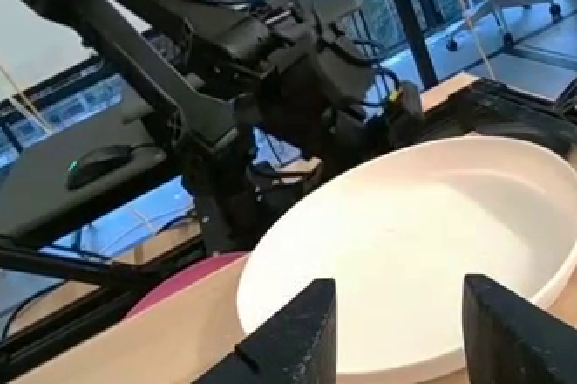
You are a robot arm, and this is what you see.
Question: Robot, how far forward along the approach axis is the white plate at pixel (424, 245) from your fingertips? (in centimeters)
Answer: 18.1 centimeters

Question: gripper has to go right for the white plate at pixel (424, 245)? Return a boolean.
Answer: True

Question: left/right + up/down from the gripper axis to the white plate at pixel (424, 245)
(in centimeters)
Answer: Right by 2.9 centimeters / down by 7.3 centimeters

